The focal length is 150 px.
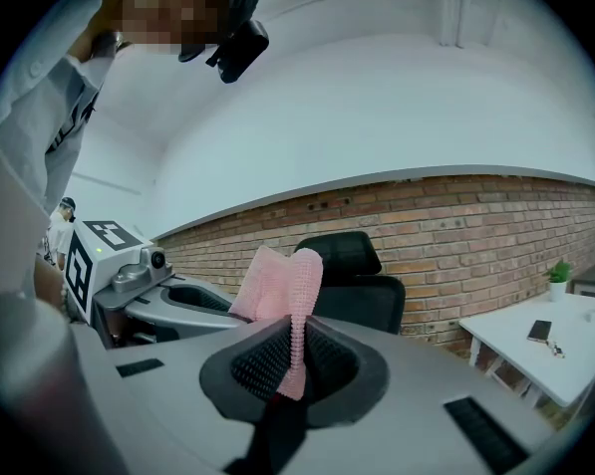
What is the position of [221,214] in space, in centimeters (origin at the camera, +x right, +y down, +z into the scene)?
(-54.1, -16.5, 100.7)

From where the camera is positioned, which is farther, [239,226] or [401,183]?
[239,226]

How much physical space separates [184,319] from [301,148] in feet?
2.813

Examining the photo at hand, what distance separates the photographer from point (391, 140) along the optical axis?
1.888 feet

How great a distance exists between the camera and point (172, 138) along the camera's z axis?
4.998 ft

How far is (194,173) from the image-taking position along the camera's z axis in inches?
44.99

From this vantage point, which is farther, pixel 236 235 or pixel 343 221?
pixel 236 235

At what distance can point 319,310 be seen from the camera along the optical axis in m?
0.644

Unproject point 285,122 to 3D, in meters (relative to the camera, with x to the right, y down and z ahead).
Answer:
(-0.074, -0.714, 0.808)

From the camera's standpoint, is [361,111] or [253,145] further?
[253,145]

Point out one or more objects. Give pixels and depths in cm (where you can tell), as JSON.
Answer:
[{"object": "cloth", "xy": [281, 282]}, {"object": "table", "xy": [544, 353]}, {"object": "chair", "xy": [351, 278], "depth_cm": 63.1}]

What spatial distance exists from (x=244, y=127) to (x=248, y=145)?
0.205 metres

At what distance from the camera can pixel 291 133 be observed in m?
0.782

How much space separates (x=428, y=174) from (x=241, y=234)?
116.2 cm

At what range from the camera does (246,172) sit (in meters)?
0.884

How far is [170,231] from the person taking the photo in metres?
1.298

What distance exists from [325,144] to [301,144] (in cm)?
13.5

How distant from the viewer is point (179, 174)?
50.44 inches
